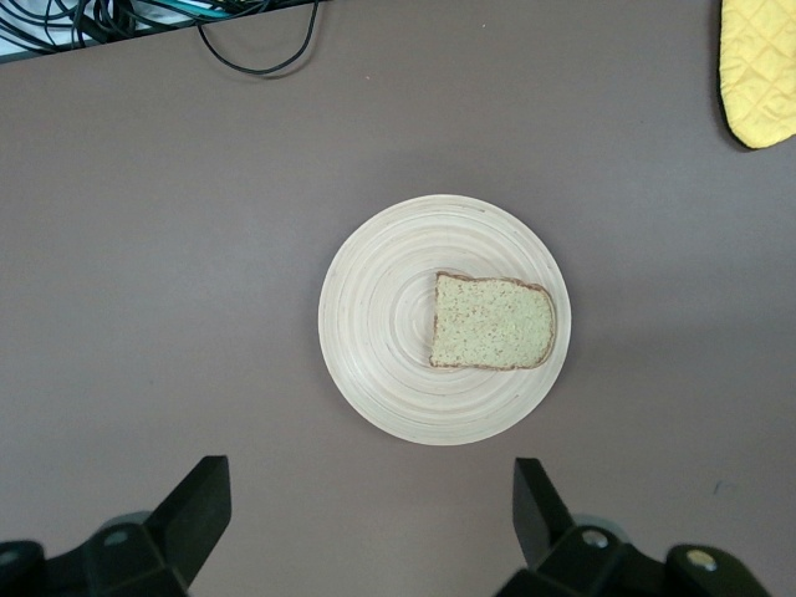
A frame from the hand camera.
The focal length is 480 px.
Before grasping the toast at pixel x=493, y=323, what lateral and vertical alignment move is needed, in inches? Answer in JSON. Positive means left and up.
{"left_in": -4.6, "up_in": 0.1}
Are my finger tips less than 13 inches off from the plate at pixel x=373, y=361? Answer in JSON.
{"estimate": false}
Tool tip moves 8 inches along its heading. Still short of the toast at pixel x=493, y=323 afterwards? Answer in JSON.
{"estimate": true}
